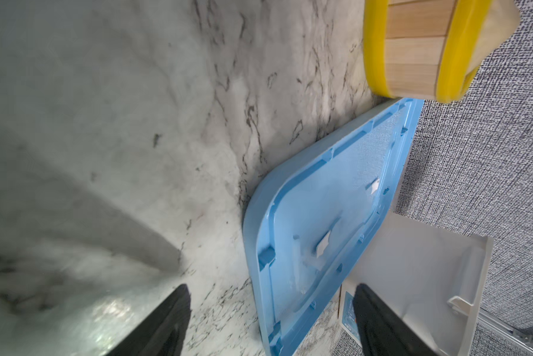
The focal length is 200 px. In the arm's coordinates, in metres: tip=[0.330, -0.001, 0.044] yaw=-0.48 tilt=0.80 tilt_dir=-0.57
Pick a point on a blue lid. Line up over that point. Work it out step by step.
Blue lid: pixel (319, 206)
Spot straight below the gripper: (221, 249)
Gap right in the picture ≈ 0.100 m
Gap up in the picture ≈ -0.021 m, ignoring height (the point only appears above the landing spot because of the viewpoint)
Picture right, in the arm's axes = (cos(yaw), sin(yaw)) = (cos(-0.48), sin(-0.48)) = (0.887, -0.462)
Picture up, in the arm's axes = (-sin(yaw), cos(yaw)) = (0.462, 0.887)
Move = gap right × picture right + gap up × picture up = 0.100 × (0.887, -0.462) + (-0.021) × (0.462, 0.887) = (0.079, -0.065) m
Goal = tip + move = (0.330, -0.001) + (0.079, -0.065) = (0.409, -0.066) m
Length of the move = √(0.079² + (-0.065)²) = 0.102 m
Lined up before moving (within 0.02 m)? 0.102 ≥ 0.02, so no
